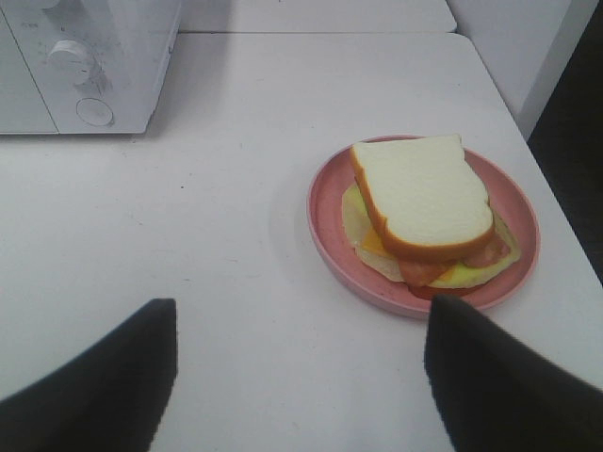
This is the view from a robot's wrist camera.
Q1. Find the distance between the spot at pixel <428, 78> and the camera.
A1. Depth: 62.3cm.

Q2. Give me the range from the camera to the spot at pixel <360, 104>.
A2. I'd estimate 58.1cm.

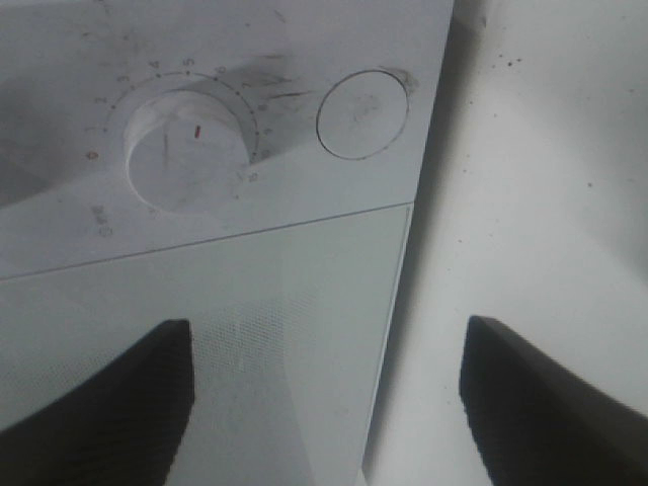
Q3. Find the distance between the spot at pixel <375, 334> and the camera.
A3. Depth: 27.8cm.

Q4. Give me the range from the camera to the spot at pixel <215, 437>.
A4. I'd estimate 30.2cm.

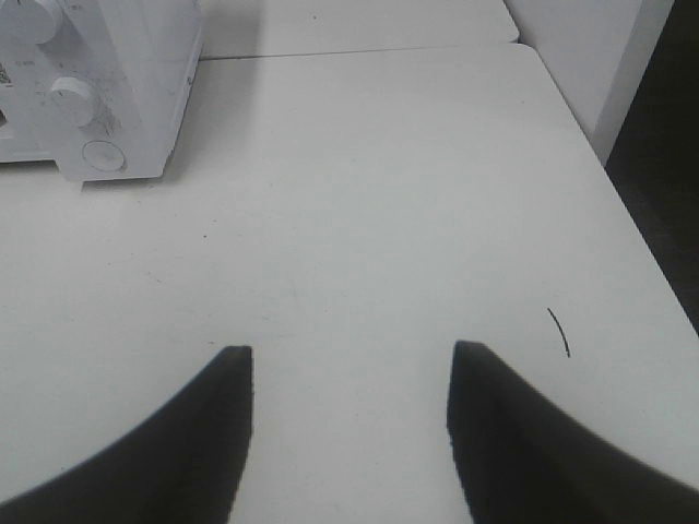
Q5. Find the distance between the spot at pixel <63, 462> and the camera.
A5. Depth: 36.3cm.

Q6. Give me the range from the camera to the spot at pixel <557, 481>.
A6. I'd estimate 6.9cm.

